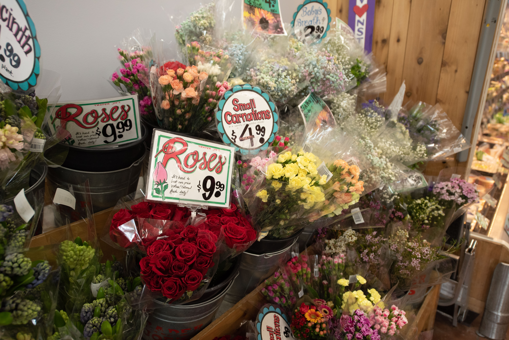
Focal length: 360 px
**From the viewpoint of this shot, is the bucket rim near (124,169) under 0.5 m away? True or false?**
false

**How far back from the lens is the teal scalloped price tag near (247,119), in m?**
0.853

